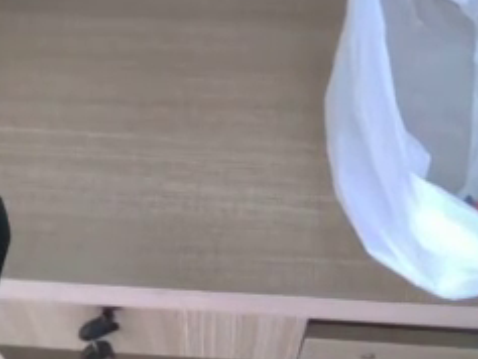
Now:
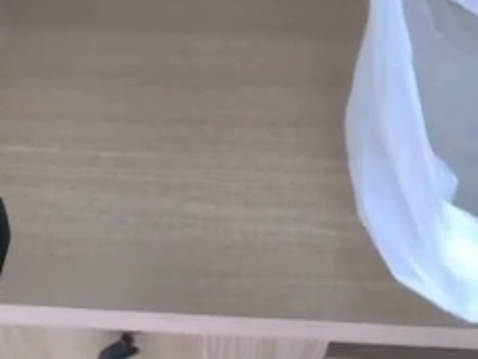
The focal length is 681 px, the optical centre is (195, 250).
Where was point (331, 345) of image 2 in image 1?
[310, 323]
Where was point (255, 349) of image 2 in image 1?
[235, 328]
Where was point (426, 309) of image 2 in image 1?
[398, 284]
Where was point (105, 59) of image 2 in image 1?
[92, 43]
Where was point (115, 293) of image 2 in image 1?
[96, 268]
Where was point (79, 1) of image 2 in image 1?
out of view
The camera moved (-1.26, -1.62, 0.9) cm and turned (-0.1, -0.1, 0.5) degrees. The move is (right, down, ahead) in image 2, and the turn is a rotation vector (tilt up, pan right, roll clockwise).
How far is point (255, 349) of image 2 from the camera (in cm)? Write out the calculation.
Same point in image 1: (235, 328)
Lens distortion: small
With the camera's turn undone = (235, 328) rotated by (0.1, 0.1, -0.5) degrees = (237, 326)
Disparity in y = 326 − 349 = -23 px
Pixels from centre = 326 − 250 = 76 px
Depth = (focal length × move down − pixels from centre × move ahead) / disparity = (681 × (-1.62) − 76 × 0.9) / (-23) = (-1103.22 − 68.4) / (-23) = -1171.62 / (-23) = 50.9 cm
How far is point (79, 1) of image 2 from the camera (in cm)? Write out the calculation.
Same point in image 1: out of view, so can't triangulate
Estimated depth ≈ 59.3 cm
